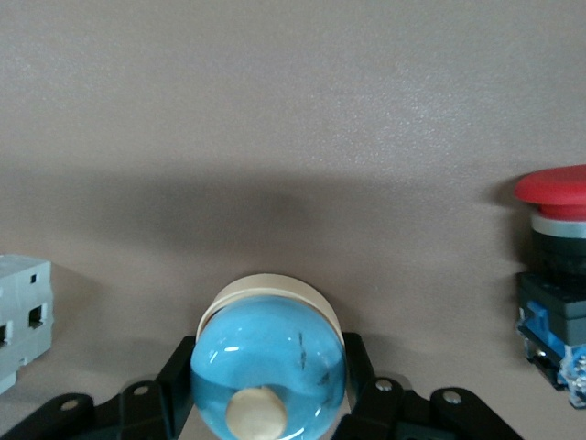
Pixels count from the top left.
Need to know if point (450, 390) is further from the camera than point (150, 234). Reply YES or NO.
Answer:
NO
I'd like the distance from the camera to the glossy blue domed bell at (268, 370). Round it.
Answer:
0.12 metres
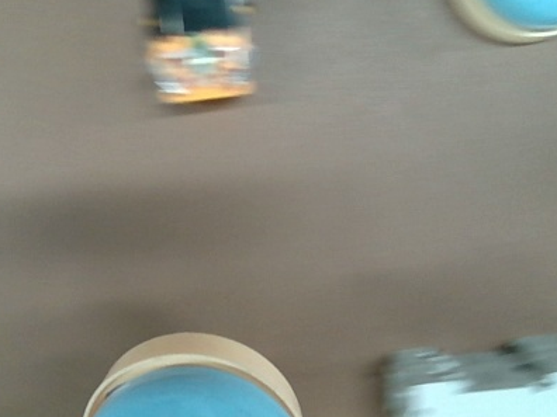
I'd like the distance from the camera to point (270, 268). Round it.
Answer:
0.24 metres
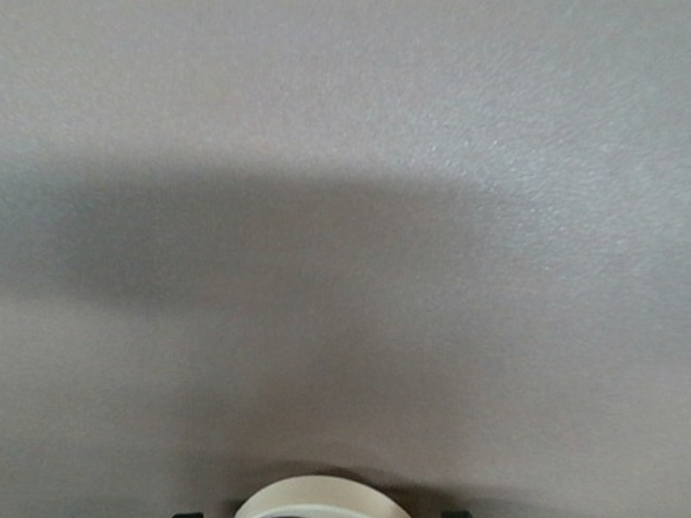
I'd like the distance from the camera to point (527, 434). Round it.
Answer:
0.15 metres
